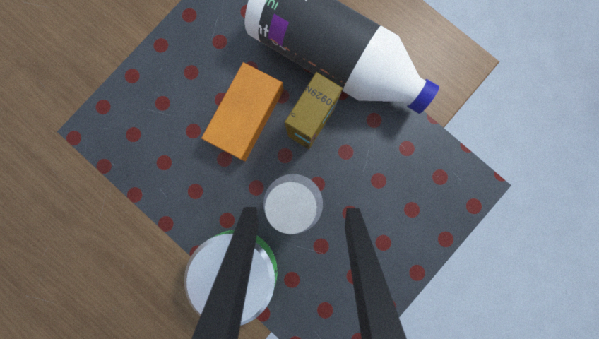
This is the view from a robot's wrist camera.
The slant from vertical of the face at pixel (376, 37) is 76 deg.
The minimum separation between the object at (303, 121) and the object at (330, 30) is 1.3 centimetres.
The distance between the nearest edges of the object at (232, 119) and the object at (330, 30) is 2.3 centimetres.
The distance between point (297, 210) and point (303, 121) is 9.5 centimetres.
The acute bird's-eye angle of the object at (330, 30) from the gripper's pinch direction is 31 deg.
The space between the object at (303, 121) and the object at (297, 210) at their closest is 3.2 centimetres.
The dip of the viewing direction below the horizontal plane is 86 deg.
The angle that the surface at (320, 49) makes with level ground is 43 deg.
